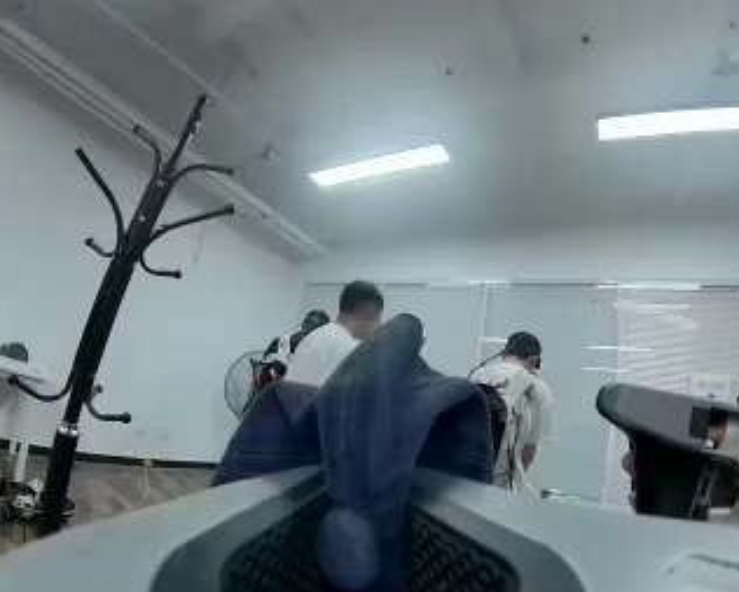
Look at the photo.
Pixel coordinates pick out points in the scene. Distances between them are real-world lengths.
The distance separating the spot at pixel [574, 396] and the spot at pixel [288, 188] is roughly 3668 mm.
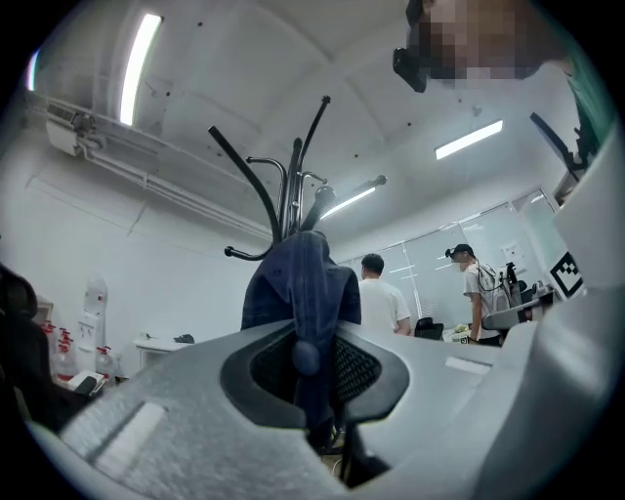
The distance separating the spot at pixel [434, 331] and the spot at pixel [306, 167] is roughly 3475 mm.
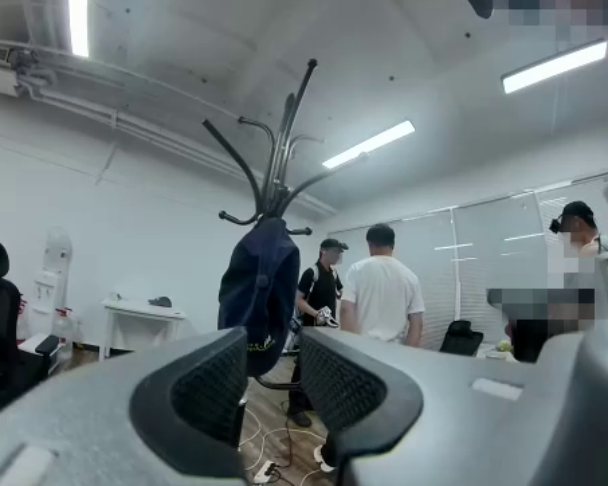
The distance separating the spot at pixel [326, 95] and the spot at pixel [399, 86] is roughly 998 mm.
